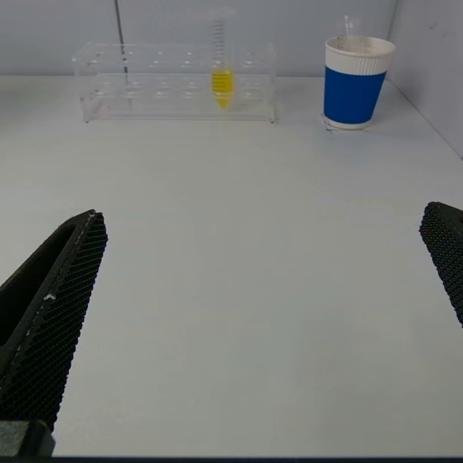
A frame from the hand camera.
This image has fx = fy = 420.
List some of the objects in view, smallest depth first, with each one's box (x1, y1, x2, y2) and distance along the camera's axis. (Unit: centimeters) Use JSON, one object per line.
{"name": "blue white paper cup", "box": [323, 36, 395, 130], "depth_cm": 44.8}
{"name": "test tube", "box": [211, 17, 233, 109], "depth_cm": 49.5}
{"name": "clear test tube rack", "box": [73, 42, 277, 122], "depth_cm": 51.5}

